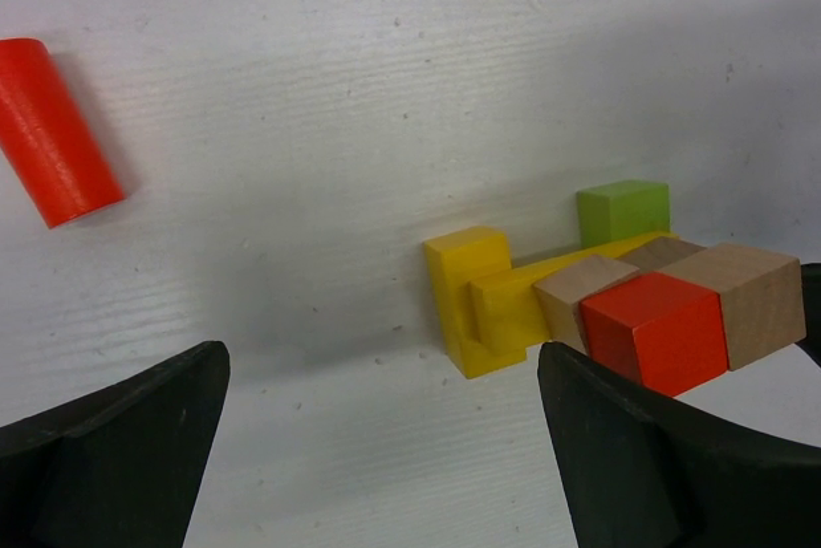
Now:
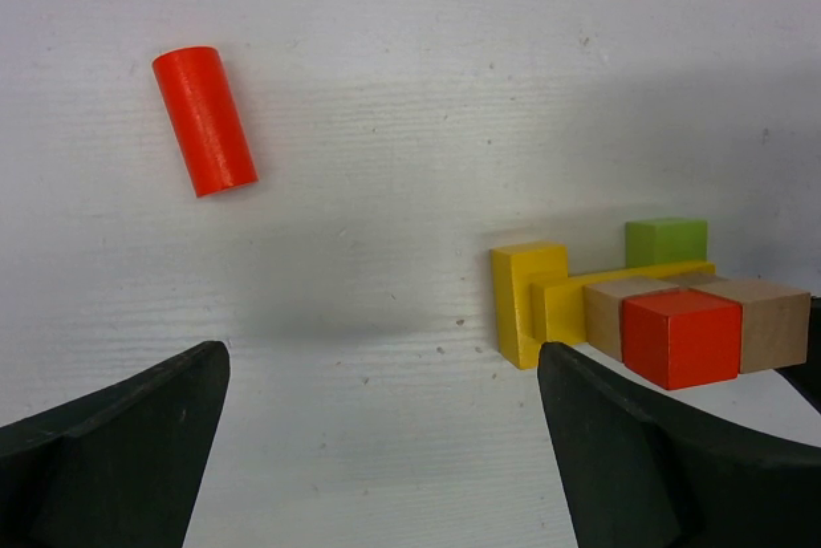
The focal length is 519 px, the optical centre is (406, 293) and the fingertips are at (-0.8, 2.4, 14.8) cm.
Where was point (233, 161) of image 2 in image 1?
[85, 181]
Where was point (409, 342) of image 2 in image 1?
[341, 357]
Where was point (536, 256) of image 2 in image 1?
[472, 250]
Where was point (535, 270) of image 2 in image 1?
[472, 266]
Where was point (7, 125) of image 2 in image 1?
out of view
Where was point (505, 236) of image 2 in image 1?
[438, 225]
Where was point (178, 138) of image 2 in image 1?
[9, 158]
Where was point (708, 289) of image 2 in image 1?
[678, 273]
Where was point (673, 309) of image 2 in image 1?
[639, 314]
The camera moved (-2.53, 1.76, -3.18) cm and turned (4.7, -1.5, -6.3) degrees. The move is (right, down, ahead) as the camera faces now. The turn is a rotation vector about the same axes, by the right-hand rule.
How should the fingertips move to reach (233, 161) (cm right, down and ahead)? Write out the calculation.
In image 1: (85, 181)
Lens distortion: small
Corrected for the turn = (85, 181) rotated by (-4.7, 1.5, 6.3) degrees = (120, 194)
Shift in x = 120 - 233 = -113 px
Pixels from centre = 120 - 406 = -286 px
Depth = (focal length · move right - pixels from centre · move ahead) / shift = (519 · (-2.53) - (-286) · (-3.18)) / (-113) = (-1313.07 - 909.48) / (-113) = -2222.55 / (-113) = 19.7 cm
Right of the camera = (x - centre x) · depth / focal length = (233 - 406) · 19.7 / 519 = -6.6 cm
Down from the camera = (y - centre y) · depth / focal length = (161 - 293) · 19.7 / 519 = -5.0 cm
From the fingertips = (right, down, depth) - fingertips = (-6.6, -5.0, 19.7) - (-0.8, 2.4, 14.8) = (-5.8, -7.4, 4.9) cm
Would the fingertips close on that exact spot? no
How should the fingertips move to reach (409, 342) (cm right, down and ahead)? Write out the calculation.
In image 1: (341, 357)
Lens distortion: small
Corrected for the turn = (341, 357) rotated by (-4.7, 1.5, 6.3) degrees = (345, 394)
Shift in x = 345 - 409 = -64 px
Pixels from centre = 345 - 406 = -61 px
Depth = (focal length · move right - pixels from centre · move ahead) / shift = (519 · (-2.53) - (-61) · (-3.18)) / (-64) = (-1313.07 - 193.98) / (-64) = -1507.05 / (-64) = 23.5 cm
Right of the camera = (x - centre x) · depth / focal length = (409 - 406) · 23.5 / 519 = 0.1 cm
Down from the camera = (y - centre y) · depth / focal length = (342 - 293) · 23.5 / 519 = 2.2 cm
From the fingertips = (right, down, depth) - fingertips = (0.1, 2.2, 23.5) - (-0.8, 2.4, 14.8) = (0.9, -0.2, 8.7) cm
Would the fingertips close on that exact spot? no
